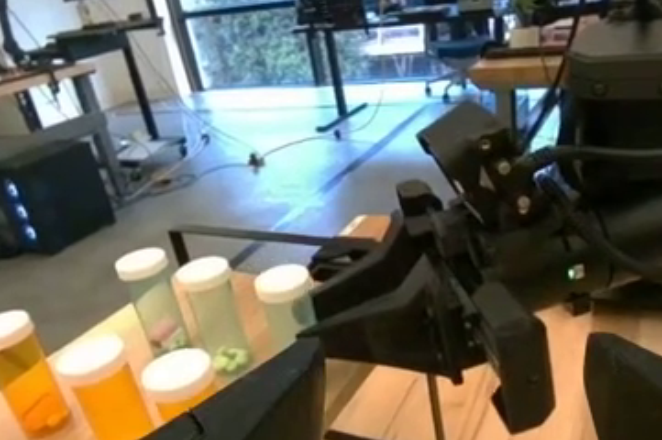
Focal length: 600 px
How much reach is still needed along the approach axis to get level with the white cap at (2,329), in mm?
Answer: 156
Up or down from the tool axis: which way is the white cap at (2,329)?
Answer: down
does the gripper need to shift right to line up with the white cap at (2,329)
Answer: no
